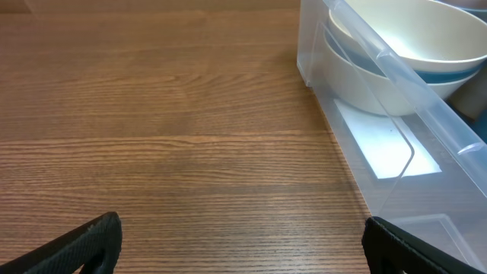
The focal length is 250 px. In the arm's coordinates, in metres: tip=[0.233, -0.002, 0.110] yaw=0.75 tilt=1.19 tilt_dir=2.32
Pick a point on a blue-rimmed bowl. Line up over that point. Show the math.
Blue-rimmed bowl: pixel (434, 33)
Spot straight below the gripper: below the image
Offset right in the image ≈ 0.238 m
Offset up in the image ≈ 0.267 m
Image right, in the arm's axes = (cos(yaw), sin(yaw)) = (cos(0.75), sin(0.75)) = (0.732, 0.682)
Image up, in the arm's axes = (-sin(yaw), cos(yaw)) = (-0.682, 0.732)
Move = offset right × image right + offset up × image up = 0.238 × (0.732, 0.682) + 0.267 × (-0.682, 0.732) = (-0.008, 0.358) m
Target = tip + move = (0.233, -0.002) + (-0.008, 0.358) = (0.225, 0.356) m
Length of the move = √((-0.008)² + 0.358²) = 0.358 m
Lined up before the move (within 0.02 m)? 0.358 ≥ 0.02, so no
